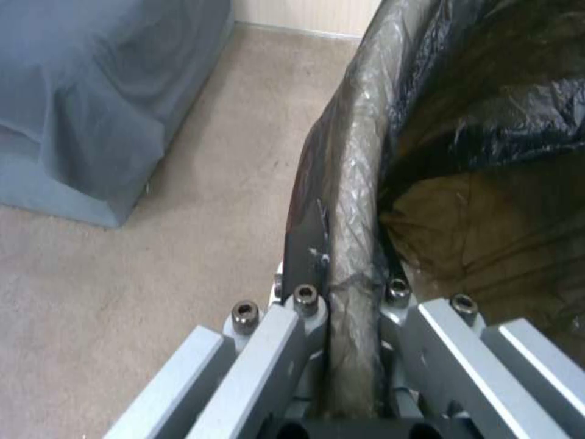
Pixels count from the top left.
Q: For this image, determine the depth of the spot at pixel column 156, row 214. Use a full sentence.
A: The range from the camera to the spot at pixel column 156, row 214 is 65.7 cm.
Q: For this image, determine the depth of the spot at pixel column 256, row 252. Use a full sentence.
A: The range from the camera to the spot at pixel column 256, row 252 is 61.6 cm.
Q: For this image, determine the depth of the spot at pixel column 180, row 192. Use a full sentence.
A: The range from the camera to the spot at pixel column 180, row 192 is 69.1 cm.
